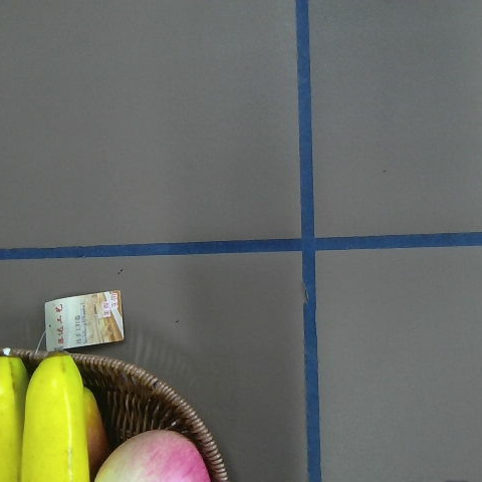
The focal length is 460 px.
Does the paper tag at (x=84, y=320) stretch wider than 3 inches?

no

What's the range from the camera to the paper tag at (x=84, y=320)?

That's 388 millimetres.

